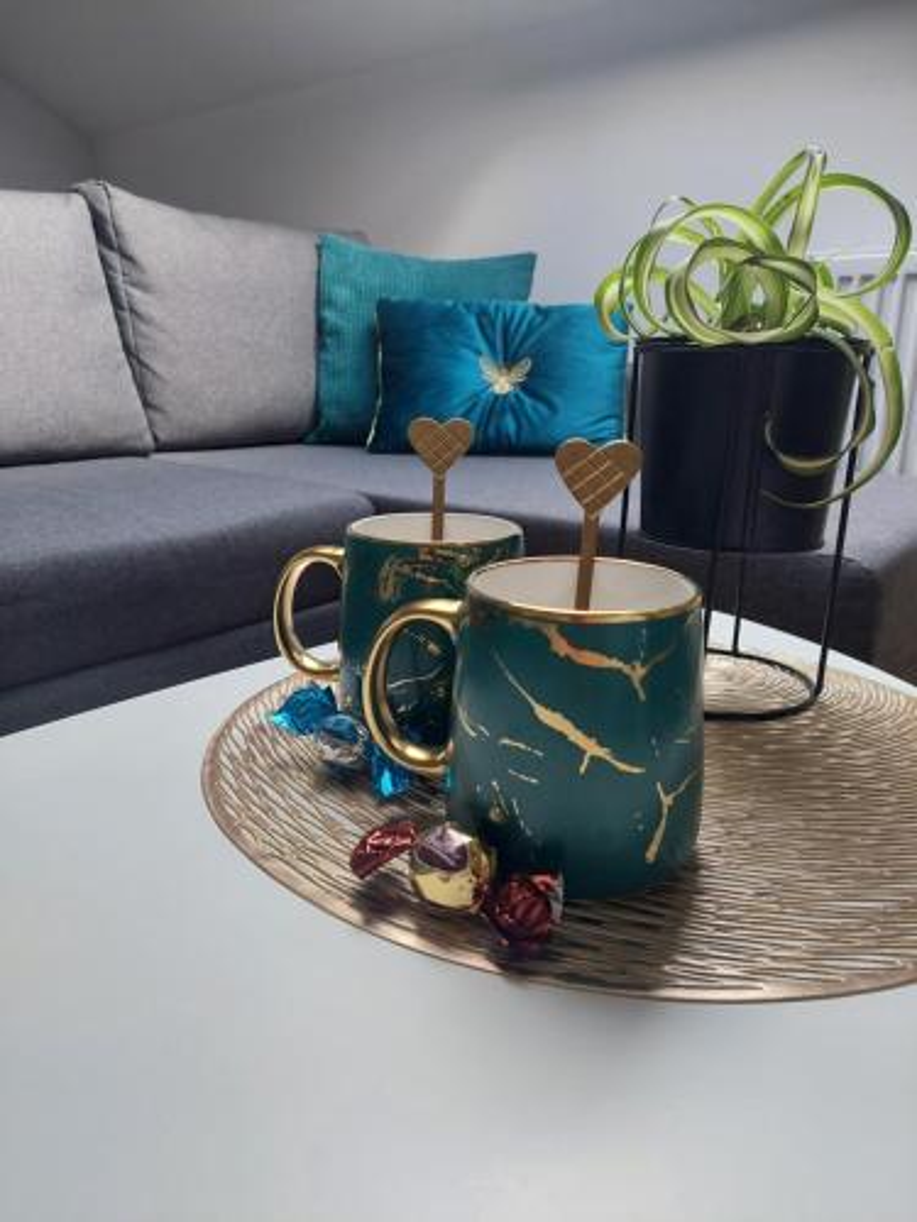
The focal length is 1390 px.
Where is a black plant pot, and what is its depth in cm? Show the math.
Location: (732, 441)
Endpoints: (666, 541), (808, 340)
Apparent span = √((808 - 666)² + (541 - 340)²) = 246 px
Real span ≈ 13.6 cm
Distance = focal length · real span / apparent span = 1390 · 13.6 / 246 = 76.8 cm
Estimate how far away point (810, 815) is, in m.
0.654
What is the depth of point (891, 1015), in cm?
53.9
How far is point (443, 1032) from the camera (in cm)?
52.8
